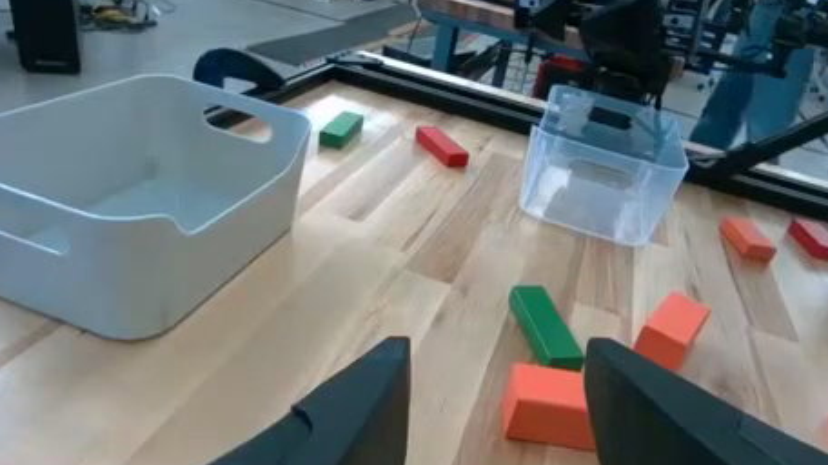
If the image were cropped to keep only x >= width / 2, would the orange block located at (545, 404) be cut out?
Answer:
no
Does dragging the green block located at (552, 344) rightward take it away from the middle of the image?
Answer:
yes
Should a rope on the green block located at (552, 344) be pulled leftwards to centre it in the frame?
Answer:
yes
